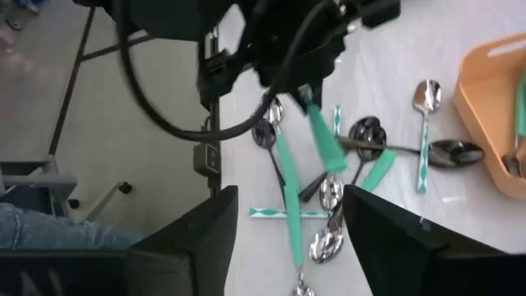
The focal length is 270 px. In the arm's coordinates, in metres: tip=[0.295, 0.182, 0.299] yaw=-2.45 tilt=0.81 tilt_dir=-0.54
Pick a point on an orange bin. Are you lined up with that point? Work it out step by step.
Orange bin: pixel (494, 62)
Going straight down, the gripper lands at: (342, 240)
Gap right in the picture ~ 0.236 m
Gap up in the picture ~ 0.233 m
Picture right, in the arm's axes = (cos(yaw), sin(yaw)) = (cos(-2.45), sin(-2.45)) = (-0.770, -0.638)
Picture up, in the arm's axes = (-sin(yaw), cos(yaw)) = (0.638, -0.770)
Move = gap right * picture right + gap up * picture up = 0.236 * (-0.770, -0.638) + 0.233 * (0.638, -0.770) = (-0.033, -0.330) m
Goal = tip + move = (0.295, 0.182) + (-0.033, -0.330) = (0.262, -0.148) m
Length of the move = sqrt((-0.033)**2 + (-0.330)**2) = 0.332 m
Lined up (within 0.02 m)? 0.332 >= 0.02, so no
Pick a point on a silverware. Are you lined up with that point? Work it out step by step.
Silverware: pixel (428, 93)
Going straight down, the gripper lands at: (342, 240)
Gap right in the picture ~ 0.149 m
Gap up in the picture ~ 0.209 m
Picture right, in the arm's axes = (cos(yaw), sin(yaw)) = (cos(-2.45), sin(-2.45)) = (-0.770, -0.638)
Picture up, in the arm's axes = (-sin(yaw), cos(yaw)) = (0.638, -0.770)
Move = gap right * picture right + gap up * picture up = 0.149 * (-0.770, -0.638) + 0.209 * (0.638, -0.770) = (0.019, -0.256) m
Goal = tip + move = (0.295, 0.182) + (0.019, -0.256) = (0.314, -0.074) m
Length of the move = sqrt(0.019**2 + (-0.256)**2) = 0.257 m
Lined up (within 0.02 m)? 0.257 >= 0.02, so no
